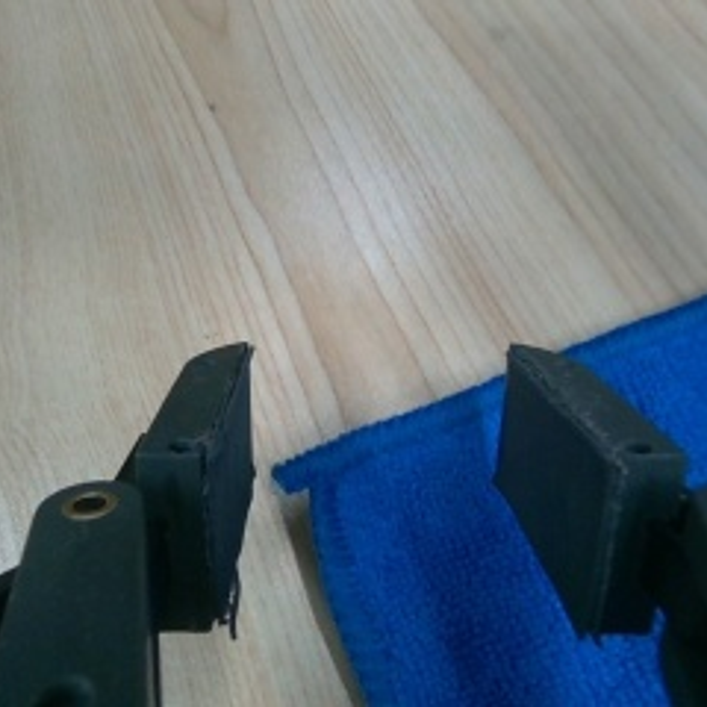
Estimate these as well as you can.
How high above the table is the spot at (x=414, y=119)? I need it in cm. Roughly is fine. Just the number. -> 0
